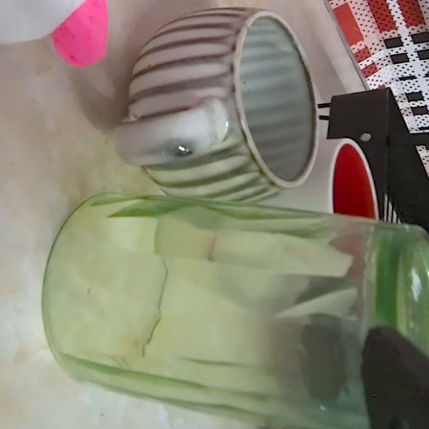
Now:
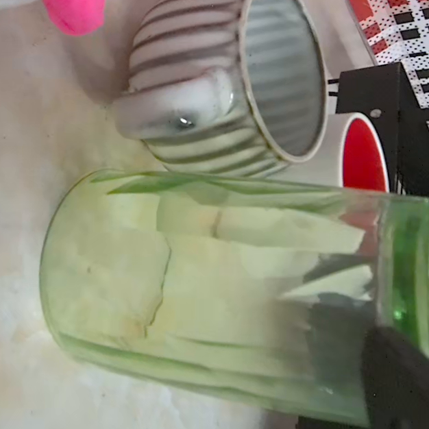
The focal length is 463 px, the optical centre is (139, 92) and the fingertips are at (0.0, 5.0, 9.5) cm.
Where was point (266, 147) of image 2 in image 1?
[259, 173]
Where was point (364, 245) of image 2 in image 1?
[352, 269]
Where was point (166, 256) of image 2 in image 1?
[163, 278]
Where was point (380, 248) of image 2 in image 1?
[364, 273]
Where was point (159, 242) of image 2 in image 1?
[156, 265]
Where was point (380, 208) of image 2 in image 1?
[365, 234]
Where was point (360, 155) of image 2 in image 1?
[350, 179]
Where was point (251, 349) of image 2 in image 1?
[246, 367]
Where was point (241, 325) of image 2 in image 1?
[236, 345]
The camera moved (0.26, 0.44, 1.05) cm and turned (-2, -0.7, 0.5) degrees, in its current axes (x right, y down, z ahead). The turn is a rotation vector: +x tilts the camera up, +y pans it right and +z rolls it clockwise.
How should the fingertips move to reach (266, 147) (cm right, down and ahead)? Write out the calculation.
In image 1: (259, 173)
Lens distortion: small
Corrected for the turn = (259, 173) rotated by (2, 0.7, -0.5) degrees = (265, 156)
Parallax in y = 156 - 147 = 9 px, too small to triangulate
Depth: about 19.5 cm
Right of the camera = (x - centre x) * depth / focal length = (266 - 139) * 19.5 / 463 = 5.3 cm
Down from the camera = (y - centre y) * depth / focal length = (147 - 92) * 19.5 / 463 = 2.3 cm
Offset = (right, down, depth) - fingertips = (5.3, 2.3, 19.5) - (0.0, 5.0, 9.5) = (5.3, -2.7, 10.0) cm
Between the fingers? no
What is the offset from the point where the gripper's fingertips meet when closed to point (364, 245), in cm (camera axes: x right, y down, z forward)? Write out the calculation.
In image 1: (352, 269)
Lens distortion: small
Corrected for the turn = (352, 269) rotated by (2, 0.7, -0.5) degrees = (358, 250)
Parallax in x = 358 - 364 = -6 px, too small to triangulate
Depth: about 12.6 cm
Right of the camera: about 6.1 cm
Down from the camera: about 3.9 cm
Offset = (right, down, depth) - fingertips = (6.1, 3.9, 12.6) - (0.0, 5.0, 9.5) = (6.1, -1.1, 3.1) cm
Between the fingers? no
